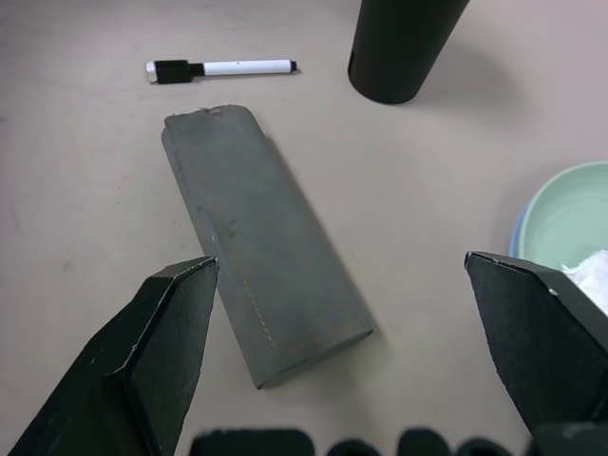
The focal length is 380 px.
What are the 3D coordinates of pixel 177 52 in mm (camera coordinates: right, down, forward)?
(-97, -140, 295)

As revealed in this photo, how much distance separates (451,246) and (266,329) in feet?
0.426

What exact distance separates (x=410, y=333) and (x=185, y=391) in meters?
0.147

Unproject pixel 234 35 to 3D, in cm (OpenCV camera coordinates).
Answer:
(-5.5, -16.4, 31.5)

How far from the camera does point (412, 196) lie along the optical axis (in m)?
0.247

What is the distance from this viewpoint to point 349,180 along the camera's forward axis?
24.7 cm

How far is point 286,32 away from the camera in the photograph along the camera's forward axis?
0.325 metres

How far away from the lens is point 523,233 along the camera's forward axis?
207mm

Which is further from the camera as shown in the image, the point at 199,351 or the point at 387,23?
the point at 387,23

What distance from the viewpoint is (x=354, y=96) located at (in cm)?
29.2

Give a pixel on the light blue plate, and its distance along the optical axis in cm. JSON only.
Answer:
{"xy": [514, 241], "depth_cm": 22.1}

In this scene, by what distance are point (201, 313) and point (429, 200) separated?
19.3cm

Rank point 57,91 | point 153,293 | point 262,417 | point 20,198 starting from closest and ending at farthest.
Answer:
point 153,293 → point 262,417 → point 20,198 → point 57,91

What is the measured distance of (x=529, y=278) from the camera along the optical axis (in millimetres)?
77

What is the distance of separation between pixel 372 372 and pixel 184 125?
0.172 meters

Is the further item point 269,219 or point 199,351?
point 269,219

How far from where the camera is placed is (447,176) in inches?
10.23

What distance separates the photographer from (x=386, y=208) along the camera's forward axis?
0.786 ft
